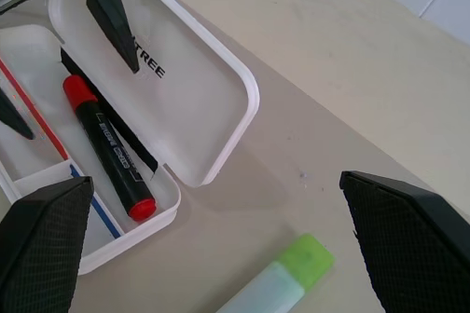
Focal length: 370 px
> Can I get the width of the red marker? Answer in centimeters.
1.6
